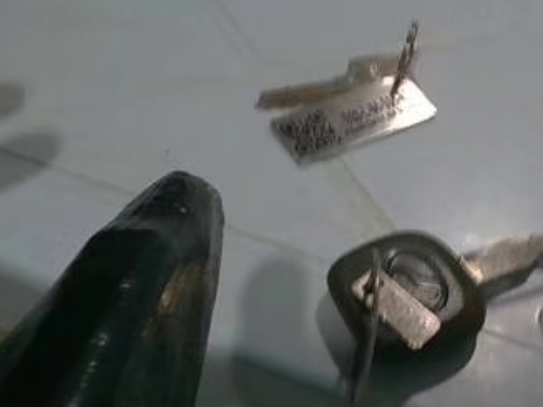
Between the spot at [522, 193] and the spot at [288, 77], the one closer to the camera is the spot at [522, 193].
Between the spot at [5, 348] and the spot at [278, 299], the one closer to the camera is the spot at [5, 348].
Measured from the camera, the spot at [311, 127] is 20.4 cm away.
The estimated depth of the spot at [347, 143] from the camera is 19.9 cm.
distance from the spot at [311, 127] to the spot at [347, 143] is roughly 1.3 cm
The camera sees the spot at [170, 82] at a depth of 22.0 cm.
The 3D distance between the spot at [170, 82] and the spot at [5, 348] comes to 16.3 cm.
